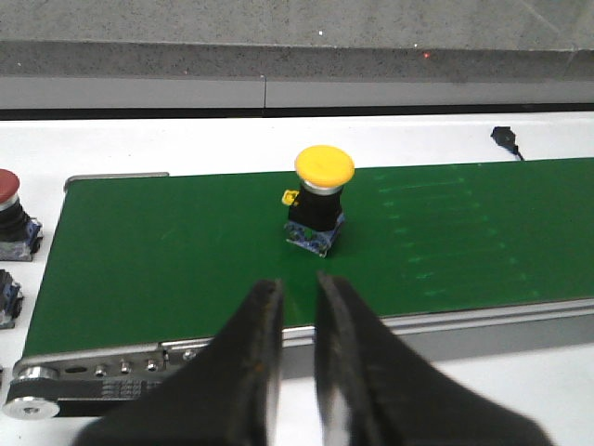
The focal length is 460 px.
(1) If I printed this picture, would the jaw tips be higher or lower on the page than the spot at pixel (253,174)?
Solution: lower
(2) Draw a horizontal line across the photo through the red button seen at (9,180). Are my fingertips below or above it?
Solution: below
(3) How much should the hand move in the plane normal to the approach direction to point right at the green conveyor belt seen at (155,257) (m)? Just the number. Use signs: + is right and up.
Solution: (-0.096, -0.075)
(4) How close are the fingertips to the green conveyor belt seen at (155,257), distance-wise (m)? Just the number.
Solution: 0.225
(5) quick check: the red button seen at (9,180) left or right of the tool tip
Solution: left
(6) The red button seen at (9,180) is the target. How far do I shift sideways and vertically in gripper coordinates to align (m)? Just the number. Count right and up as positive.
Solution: (-0.214, -0.034)
